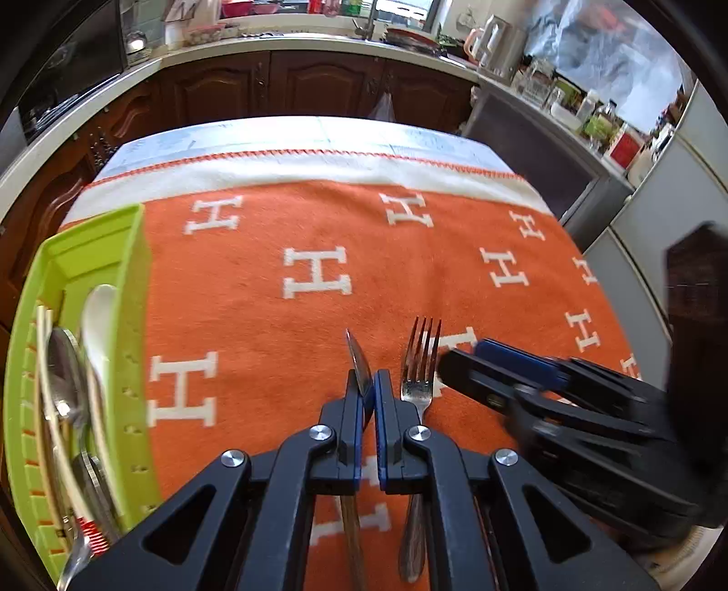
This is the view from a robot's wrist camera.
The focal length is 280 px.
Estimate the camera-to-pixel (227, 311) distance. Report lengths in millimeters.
~166 millimetres
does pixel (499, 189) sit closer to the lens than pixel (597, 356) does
No
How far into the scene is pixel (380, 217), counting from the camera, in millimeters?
~238 millimetres
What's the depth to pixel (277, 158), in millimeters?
~264 millimetres
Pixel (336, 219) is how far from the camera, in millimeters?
~227 millimetres
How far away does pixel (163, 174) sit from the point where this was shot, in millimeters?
~226 millimetres
